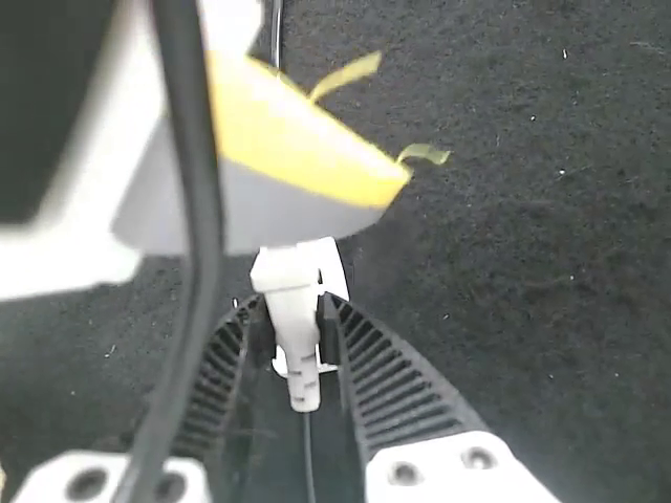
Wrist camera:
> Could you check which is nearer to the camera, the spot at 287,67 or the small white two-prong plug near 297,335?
the small white two-prong plug near 297,335
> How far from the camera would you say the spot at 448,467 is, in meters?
roughly 0.074 m
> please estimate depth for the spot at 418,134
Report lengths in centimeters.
roughly 20.8 cm
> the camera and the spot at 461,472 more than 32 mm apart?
yes
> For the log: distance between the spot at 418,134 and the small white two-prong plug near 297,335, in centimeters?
roughly 12.3 cm
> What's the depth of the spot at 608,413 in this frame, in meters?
roughly 0.169 m
